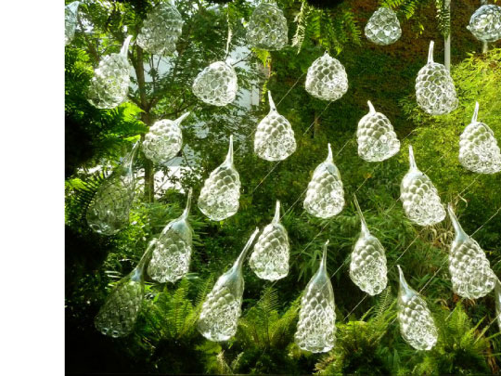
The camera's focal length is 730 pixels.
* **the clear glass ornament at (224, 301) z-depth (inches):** 69
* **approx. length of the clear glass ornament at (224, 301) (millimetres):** 290
